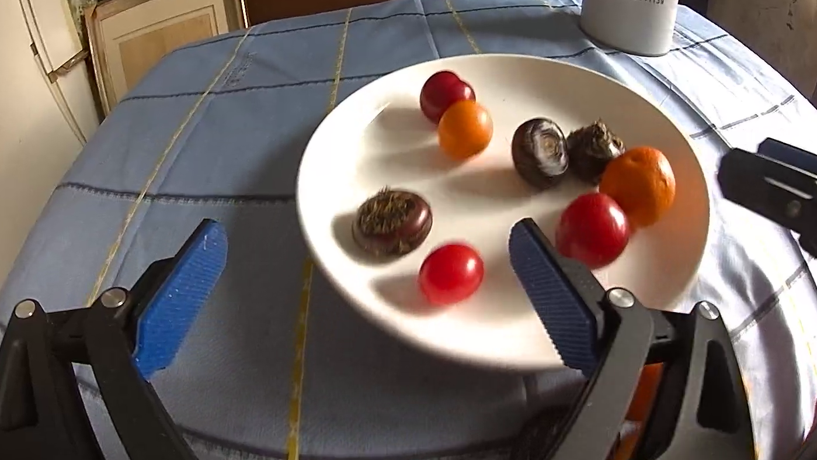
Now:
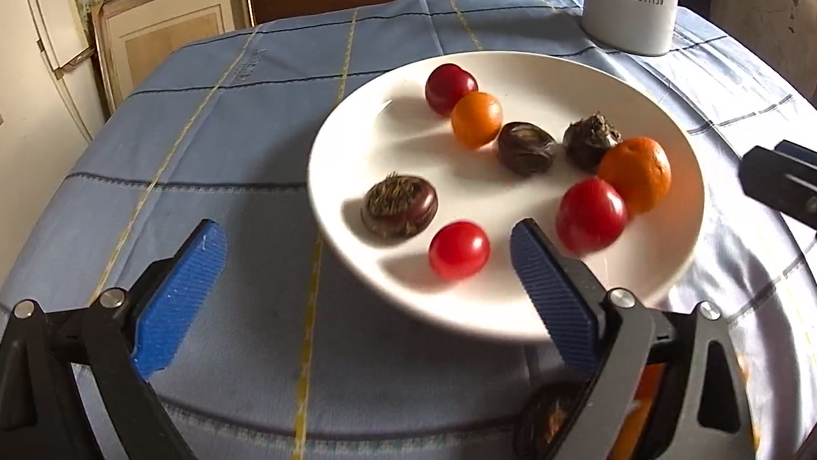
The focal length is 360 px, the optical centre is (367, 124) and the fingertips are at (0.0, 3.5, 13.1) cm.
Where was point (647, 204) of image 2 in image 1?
[650, 218]
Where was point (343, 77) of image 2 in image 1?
[335, 81]
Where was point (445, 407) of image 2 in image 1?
[440, 431]
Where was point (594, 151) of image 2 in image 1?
[596, 161]
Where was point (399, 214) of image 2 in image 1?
[392, 232]
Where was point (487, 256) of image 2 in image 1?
[481, 279]
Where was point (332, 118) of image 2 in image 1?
[323, 127]
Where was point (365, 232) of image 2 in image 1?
[357, 250]
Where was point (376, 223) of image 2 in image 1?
[368, 241]
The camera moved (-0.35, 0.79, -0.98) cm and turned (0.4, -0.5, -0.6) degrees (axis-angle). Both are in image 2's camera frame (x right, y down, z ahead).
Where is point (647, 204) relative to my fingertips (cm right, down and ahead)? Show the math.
In image 1: (650, 218)
Lens distortion: too large to triangulate
Depth ≈ 15.0 cm
Right of the camera ≈ 15.5 cm
Down from the camera ≈ 4.4 cm
From the fingertips = (right, down, depth) − fingertips = (15.5, 4.4, 15.0) − (0.0, 3.5, 13.1) = (15.5, 0.9, 1.9) cm
Would closing now pinch that exact spot? no
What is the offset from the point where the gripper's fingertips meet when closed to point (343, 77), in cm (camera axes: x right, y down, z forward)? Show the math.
In image 1: (335, 81)
Lens distortion: small
With the camera's turn undone = (335, 81) rotated by (-0.4, 0.5, 0.6) degrees = (339, 83)
Disparity in y = 83 − 77 = 6 px, too small to triangulate
Depth ≈ 37.8 cm
Right of the camera = (x − centre x) × depth / focal length = (343 − 367) × 37.8 / 360 = -2.5 cm
Down from the camera = (y − centre y) × depth / focal length = (77 − 124) × 37.8 / 360 = -4.9 cm
From the fingertips = (right, down, depth) − fingertips = (-2.5, -4.9, 37.8) − (0.0, 3.5, 13.1) = (-2.5, -8.4, 24.7) cm
Would closing now pinch that exact spot? no
